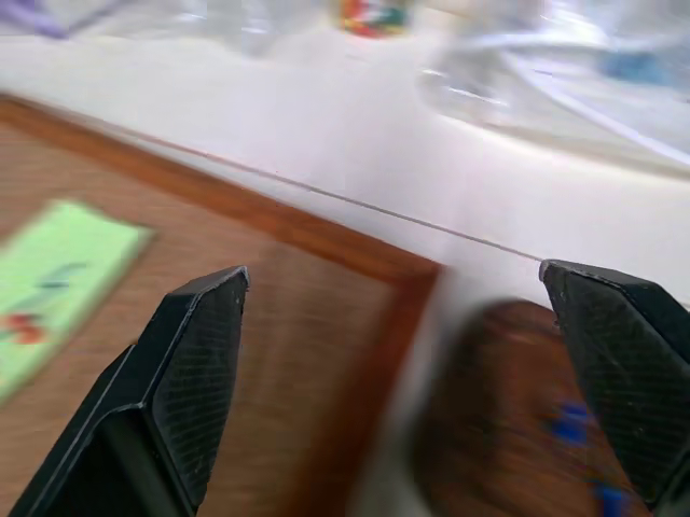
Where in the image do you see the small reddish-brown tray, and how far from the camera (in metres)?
[507, 430], 0.143 metres

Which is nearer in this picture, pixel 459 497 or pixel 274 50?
pixel 459 497

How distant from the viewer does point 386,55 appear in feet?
1.02

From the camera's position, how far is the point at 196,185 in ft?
0.68

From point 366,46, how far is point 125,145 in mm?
192

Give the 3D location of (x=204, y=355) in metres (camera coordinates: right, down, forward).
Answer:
(-0.024, 0.017, 0.074)

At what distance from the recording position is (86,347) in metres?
0.16

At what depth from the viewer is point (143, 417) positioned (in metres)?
0.06

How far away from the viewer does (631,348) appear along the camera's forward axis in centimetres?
7.0

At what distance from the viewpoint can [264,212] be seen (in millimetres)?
199

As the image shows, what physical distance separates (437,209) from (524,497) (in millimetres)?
139

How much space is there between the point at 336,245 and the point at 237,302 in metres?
0.10

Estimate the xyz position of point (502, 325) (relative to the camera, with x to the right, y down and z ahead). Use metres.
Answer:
(0.066, 0.027, 0.171)

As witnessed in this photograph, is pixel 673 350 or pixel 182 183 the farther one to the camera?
pixel 182 183

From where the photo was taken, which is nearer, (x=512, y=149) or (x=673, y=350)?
(x=673, y=350)

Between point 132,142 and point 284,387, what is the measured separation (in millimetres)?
156

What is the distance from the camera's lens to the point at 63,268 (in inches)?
6.93

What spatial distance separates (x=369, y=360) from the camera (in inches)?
6.29
